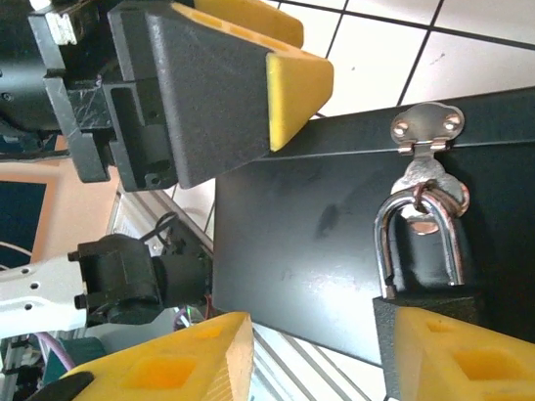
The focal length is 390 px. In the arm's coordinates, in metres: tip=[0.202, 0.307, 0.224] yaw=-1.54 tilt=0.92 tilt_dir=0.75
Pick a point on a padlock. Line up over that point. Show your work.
Padlock: pixel (383, 243)
Where the gripper would land: (372, 317)
Gap right in the image ≈ 0.001 m
Gap up in the image ≈ 0.021 m
Image right, in the arm's axes = (cos(yaw), sin(yaw)) = (cos(-1.54), sin(-1.54)) = (0.031, -1.000)
Image up, in the arm's axes = (-sin(yaw), cos(yaw)) = (1.000, 0.031)
Move = gap right × image right + gap up × image up = 0.001 × (0.031, -1.000) + 0.021 × (1.000, 0.031) = (0.021, 0.000) m
Target = tip + move = (0.202, 0.307) + (0.021, 0.000) = (0.223, 0.307) m
Distance to move = √(0.021² + 0.000²) = 0.021 m
Lined up already (within 0.02 m)? 0.021 ≥ 0.02, so no
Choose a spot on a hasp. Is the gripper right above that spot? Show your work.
Hasp: pixel (426, 128)
Where the gripper would land: (372, 317)
Gap right in the image ≈ 0.017 m
Gap up in the image ≈ 0.054 m
Image right, in the arm's axes = (cos(yaw), sin(yaw)) = (cos(-1.54), sin(-1.54)) = (0.031, -1.000)
Image up, in the arm's axes = (-sin(yaw), cos(yaw)) = (1.000, 0.031)
Move = gap right × image right + gap up × image up = 0.017 × (0.031, -1.000) + 0.054 × (1.000, 0.031) = (0.055, -0.015) m
Target = tip + move = (0.202, 0.307) + (0.055, -0.015) = (0.257, 0.292) m
Distance to move = √(0.055² + (-0.015)²) = 0.057 m
Lined up (within 0.02 m)? 0.057 ≥ 0.02, so no
